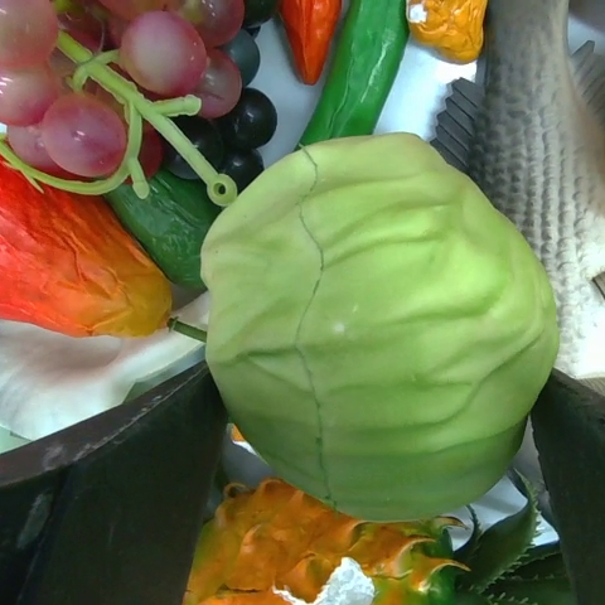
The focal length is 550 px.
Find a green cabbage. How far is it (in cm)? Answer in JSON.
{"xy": [381, 347], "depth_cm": 9.9}
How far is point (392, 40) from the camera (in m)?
0.159
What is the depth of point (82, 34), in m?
0.126
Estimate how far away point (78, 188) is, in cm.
13.9
